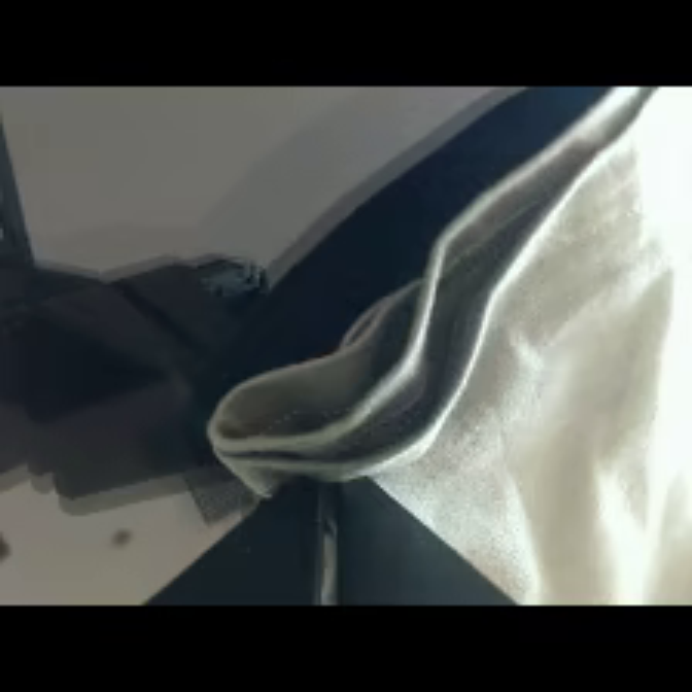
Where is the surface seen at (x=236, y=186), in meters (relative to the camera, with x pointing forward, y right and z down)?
(0.151, -0.018, -0.035)

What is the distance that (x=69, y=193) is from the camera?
13.8 cm

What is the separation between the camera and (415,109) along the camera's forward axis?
16.1cm

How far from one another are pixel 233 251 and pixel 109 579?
8.0 cm

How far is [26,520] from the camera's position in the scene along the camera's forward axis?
0.510 feet

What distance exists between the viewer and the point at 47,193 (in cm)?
13.7

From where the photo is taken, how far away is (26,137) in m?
0.132

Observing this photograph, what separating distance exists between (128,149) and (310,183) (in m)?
0.038

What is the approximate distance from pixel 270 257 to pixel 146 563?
7.7cm

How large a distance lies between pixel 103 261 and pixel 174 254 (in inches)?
0.55

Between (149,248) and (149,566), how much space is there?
7.5cm

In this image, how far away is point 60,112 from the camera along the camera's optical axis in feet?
0.435

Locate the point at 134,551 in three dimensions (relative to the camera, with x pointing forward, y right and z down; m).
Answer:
(0.169, -0.043, 0.044)

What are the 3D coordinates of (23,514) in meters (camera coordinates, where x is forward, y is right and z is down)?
(0.155, -0.062, 0.033)

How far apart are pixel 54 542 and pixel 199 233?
74mm

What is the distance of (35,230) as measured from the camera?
13.8 centimetres

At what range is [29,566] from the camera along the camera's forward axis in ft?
0.525

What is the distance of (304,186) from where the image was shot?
157mm
